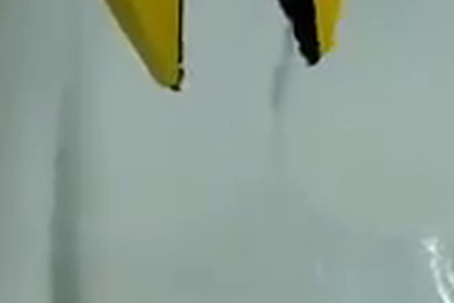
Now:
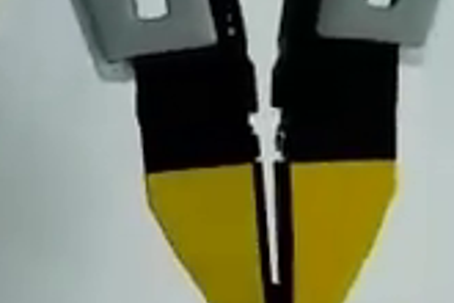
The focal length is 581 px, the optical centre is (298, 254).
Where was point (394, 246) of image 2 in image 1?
[294, 102]
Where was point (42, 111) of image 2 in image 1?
out of view
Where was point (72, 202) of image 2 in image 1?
out of view
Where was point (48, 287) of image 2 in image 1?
out of view
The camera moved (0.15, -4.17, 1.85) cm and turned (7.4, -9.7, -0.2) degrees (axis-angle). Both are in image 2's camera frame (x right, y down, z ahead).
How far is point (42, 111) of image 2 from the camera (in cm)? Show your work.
In image 1: out of view, so can't triangulate
Estimated depth ≈ 24.6 cm
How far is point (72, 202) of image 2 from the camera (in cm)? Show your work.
In image 1: out of view, so can't triangulate
Estimated depth ≈ 22.7 cm
